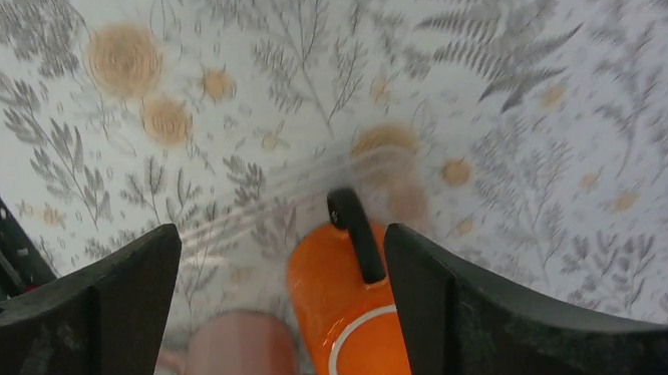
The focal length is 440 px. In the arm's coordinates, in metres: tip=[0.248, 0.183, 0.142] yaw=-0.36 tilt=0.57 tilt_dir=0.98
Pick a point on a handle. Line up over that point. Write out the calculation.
Handle: pixel (349, 220)
Where the gripper would land: (253, 139)
Error right in the picture ~ 0.051 m
Error up in the picture ~ -0.039 m
Picture right, in the arm's axes = (cos(yaw), sin(yaw)) = (cos(-0.36), sin(-0.36)) = (0.936, -0.352)
Picture up, in the arm's axes = (-sin(yaw), cos(yaw)) = (0.352, 0.936)
Move = error right * picture right + error up * picture up = 0.051 * (0.936, -0.352) + (-0.039) * (0.352, 0.936) = (0.034, -0.054) m
Target = tip + move = (0.248, 0.183) + (0.034, -0.054) = (0.282, 0.129) m
Distance to move = sqrt(0.034**2 + (-0.054)**2) = 0.064 m
Lined up before the move (within 0.02 m)? 0.064 >= 0.02, so no
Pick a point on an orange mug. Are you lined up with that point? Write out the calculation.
Orange mug: pixel (337, 280)
Where the gripper would land: (253, 139)
Error right in the picture ~ 0.043 m
Error up in the picture ~ -0.071 m
Picture right, in the arm's axes = (cos(yaw), sin(yaw)) = (cos(-0.36), sin(-0.36)) = (0.936, -0.352)
Picture up, in the arm's axes = (-sin(yaw), cos(yaw)) = (0.352, 0.936)
Move = error right * picture right + error up * picture up = 0.043 * (0.936, -0.352) + (-0.071) * (0.352, 0.936) = (0.015, -0.082) m
Target = tip + move = (0.248, 0.183) + (0.015, -0.082) = (0.263, 0.101) m
Distance to move = sqrt(0.015**2 + (-0.082)**2) = 0.083 m
Lined up (within 0.02 m)? 0.083 >= 0.02, so no
